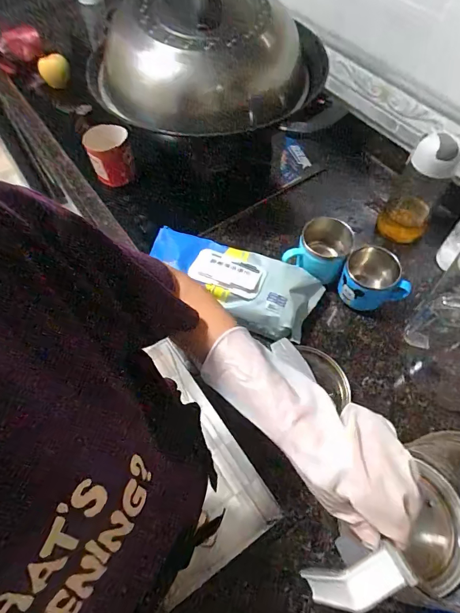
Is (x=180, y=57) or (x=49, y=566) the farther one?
(x=180, y=57)

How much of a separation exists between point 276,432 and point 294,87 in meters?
0.626

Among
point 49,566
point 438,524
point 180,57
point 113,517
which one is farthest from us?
point 180,57

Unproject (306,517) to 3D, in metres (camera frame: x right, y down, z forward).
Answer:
(0.095, 0.263, 0.471)

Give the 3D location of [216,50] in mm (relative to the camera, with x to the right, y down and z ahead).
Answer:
(-19, -360, 531)

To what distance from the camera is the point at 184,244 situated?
609 millimetres

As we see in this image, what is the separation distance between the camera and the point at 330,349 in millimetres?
600

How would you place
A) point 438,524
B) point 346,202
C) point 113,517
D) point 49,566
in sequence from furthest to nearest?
1. point 346,202
2. point 438,524
3. point 113,517
4. point 49,566

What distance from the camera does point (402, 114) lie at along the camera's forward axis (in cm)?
71.3

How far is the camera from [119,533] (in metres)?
0.253

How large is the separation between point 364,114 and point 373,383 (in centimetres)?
55.8

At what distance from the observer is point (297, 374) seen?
15.24 inches

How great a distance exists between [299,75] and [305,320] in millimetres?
437

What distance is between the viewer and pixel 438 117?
654 mm

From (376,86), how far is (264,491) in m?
1.114

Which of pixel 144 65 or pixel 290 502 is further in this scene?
pixel 144 65

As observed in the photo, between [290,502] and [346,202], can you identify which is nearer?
[290,502]

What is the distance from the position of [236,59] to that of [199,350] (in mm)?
430

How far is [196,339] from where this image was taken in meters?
0.395

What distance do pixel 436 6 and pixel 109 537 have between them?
793 millimetres

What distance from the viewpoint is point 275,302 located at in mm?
547

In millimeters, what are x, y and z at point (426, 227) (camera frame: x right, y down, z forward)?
(349, -141, 671)

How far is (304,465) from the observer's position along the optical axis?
324 mm
